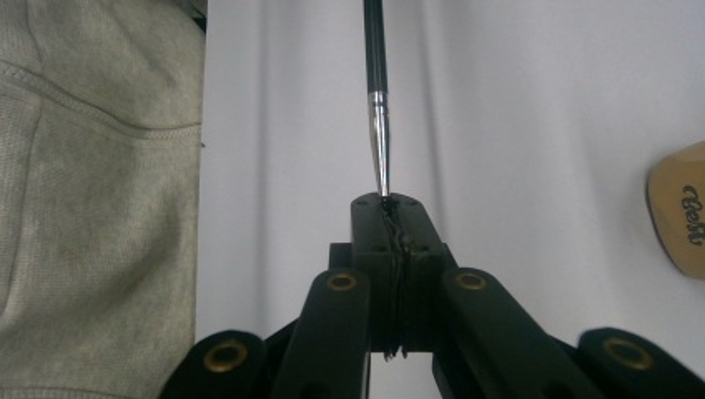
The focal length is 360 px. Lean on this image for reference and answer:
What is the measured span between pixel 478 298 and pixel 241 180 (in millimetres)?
196

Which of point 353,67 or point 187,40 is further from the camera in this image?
point 187,40

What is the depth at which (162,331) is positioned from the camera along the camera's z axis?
242mm

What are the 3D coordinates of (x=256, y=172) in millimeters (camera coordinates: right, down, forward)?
(-62, -18, 236)

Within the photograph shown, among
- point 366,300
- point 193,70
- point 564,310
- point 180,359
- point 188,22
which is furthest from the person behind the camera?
point 188,22

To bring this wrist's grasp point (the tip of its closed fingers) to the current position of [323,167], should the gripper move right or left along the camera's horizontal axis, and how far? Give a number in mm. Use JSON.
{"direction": "left", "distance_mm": 27}

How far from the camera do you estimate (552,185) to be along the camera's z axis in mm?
232

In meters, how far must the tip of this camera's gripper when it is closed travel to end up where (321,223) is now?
0.12

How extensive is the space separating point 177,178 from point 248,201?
0.07m

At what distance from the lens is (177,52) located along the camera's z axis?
1.001 feet

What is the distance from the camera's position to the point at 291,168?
0.24 meters

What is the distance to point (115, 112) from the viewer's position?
24.9cm

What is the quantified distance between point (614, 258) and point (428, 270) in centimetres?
20.8

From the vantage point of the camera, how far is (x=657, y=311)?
0.712ft

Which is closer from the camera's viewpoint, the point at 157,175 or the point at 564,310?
the point at 564,310

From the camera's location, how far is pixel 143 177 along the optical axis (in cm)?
25.5

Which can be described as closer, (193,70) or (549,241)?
(549,241)

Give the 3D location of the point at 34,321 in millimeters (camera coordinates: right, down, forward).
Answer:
(-161, 62, 182)

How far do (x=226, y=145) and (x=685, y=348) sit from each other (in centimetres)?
30.8

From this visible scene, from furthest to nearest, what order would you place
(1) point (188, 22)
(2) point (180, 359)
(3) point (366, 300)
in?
1. (1) point (188, 22)
2. (2) point (180, 359)
3. (3) point (366, 300)

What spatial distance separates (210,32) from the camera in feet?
0.83

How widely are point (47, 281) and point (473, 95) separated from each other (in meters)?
0.27

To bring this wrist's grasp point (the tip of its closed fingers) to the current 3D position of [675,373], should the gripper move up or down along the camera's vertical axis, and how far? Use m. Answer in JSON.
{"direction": "down", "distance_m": 0.018}

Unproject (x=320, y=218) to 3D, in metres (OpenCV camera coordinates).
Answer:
(-0.020, 0.012, 0.230)

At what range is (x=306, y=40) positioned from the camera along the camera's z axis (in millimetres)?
252

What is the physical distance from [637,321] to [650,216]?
66 mm

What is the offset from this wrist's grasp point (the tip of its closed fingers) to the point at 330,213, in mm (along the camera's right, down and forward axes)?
(-23, 2, 118)
